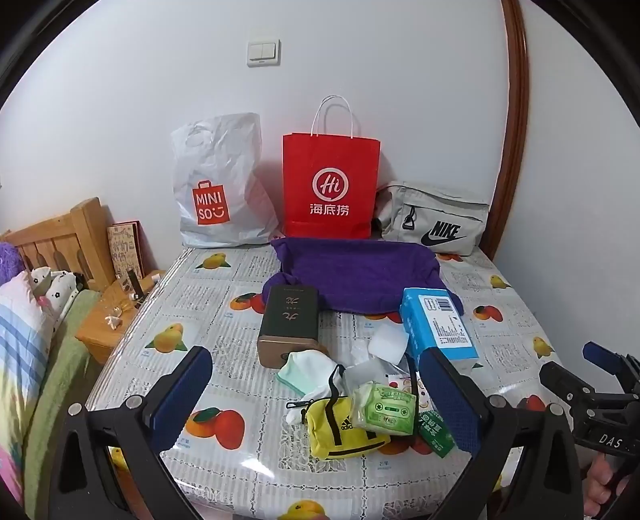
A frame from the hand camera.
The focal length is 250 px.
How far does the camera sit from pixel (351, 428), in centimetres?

23.9 centimetres

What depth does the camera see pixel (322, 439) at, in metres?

0.207 metres

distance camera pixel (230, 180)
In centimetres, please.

48.7 centimetres

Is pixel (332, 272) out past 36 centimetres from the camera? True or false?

True

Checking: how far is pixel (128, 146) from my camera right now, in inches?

22.4 inches

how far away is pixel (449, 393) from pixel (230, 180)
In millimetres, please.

527 millimetres

